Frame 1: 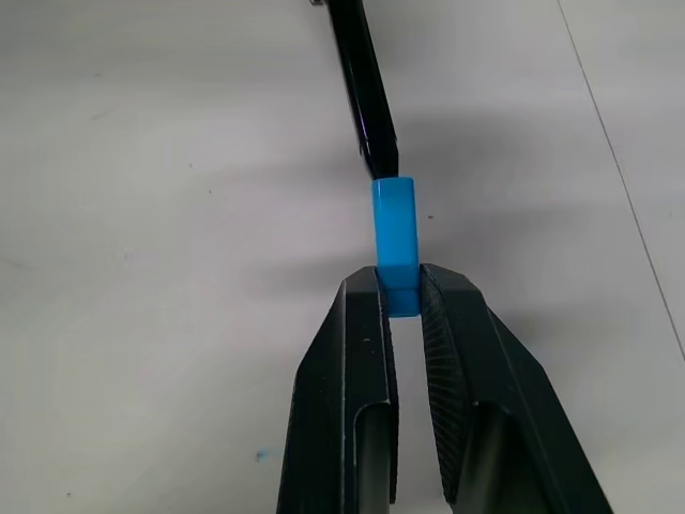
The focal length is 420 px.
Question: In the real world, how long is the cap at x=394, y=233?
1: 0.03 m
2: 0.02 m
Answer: 1

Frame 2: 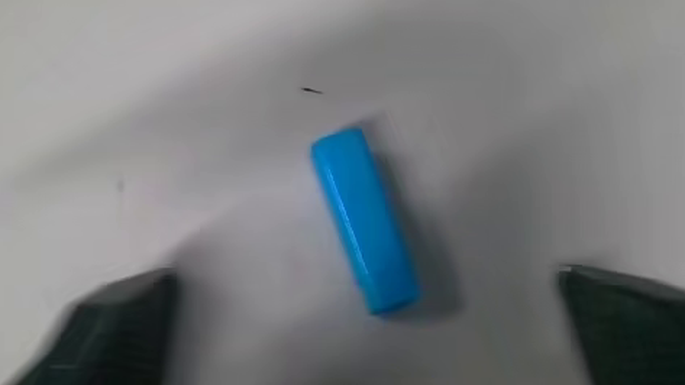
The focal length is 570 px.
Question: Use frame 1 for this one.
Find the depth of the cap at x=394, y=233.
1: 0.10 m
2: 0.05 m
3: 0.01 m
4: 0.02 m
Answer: 1

